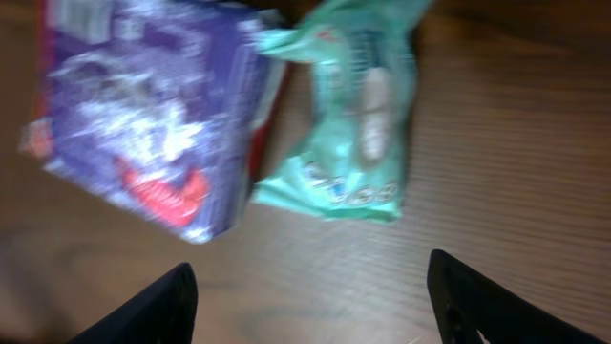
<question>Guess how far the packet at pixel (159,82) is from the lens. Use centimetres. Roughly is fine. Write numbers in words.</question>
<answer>Fourteen centimetres.</answer>
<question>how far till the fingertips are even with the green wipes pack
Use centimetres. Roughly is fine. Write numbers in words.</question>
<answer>Six centimetres.</answer>
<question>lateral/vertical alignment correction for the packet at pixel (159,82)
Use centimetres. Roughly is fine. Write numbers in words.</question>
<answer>Seven centimetres left, then five centimetres up.</answer>
